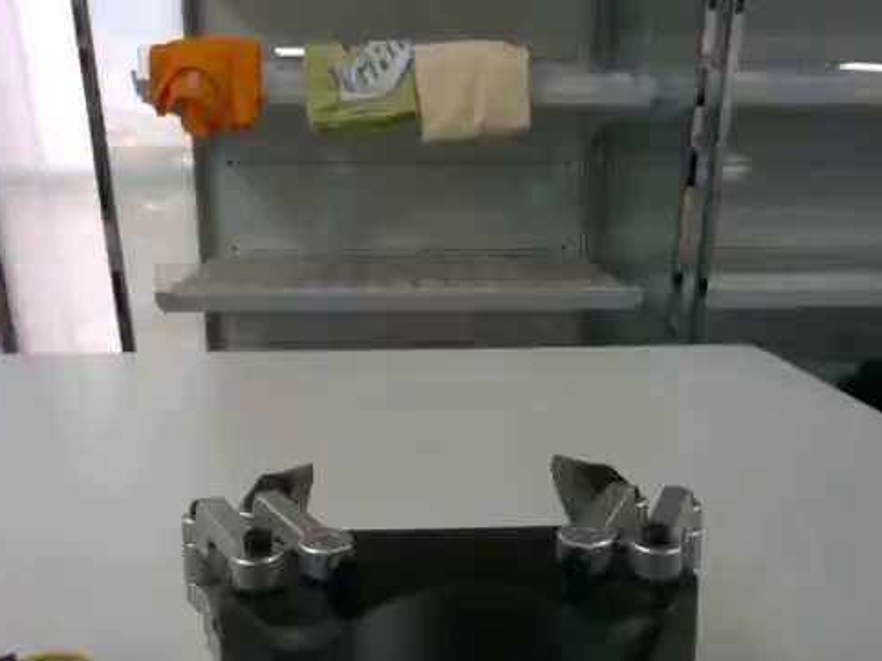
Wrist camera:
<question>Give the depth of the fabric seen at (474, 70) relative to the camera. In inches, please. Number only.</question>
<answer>39.9</answer>
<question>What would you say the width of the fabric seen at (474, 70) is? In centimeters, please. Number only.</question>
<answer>18.6</answer>
